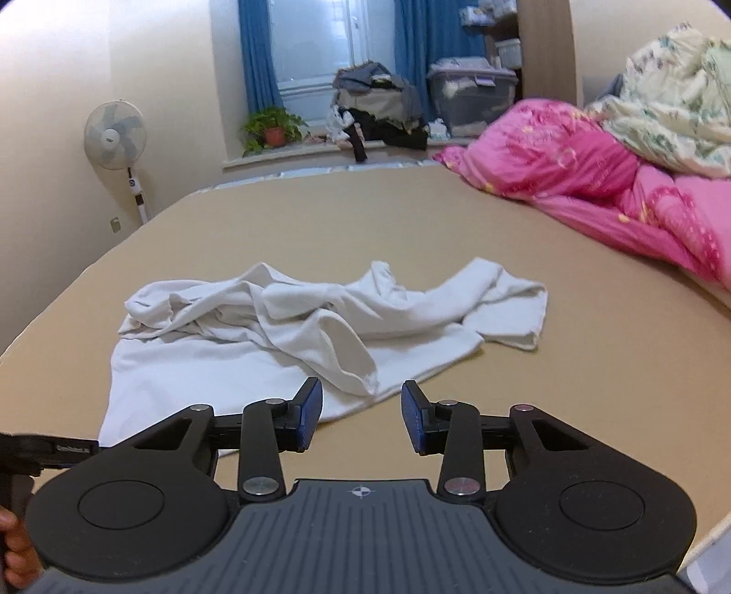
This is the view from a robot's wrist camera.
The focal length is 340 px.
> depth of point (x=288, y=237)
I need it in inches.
30.4 in.
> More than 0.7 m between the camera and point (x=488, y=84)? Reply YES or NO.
YES.
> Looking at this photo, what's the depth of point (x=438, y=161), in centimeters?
149.7 cm.
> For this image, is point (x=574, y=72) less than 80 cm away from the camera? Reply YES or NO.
NO.
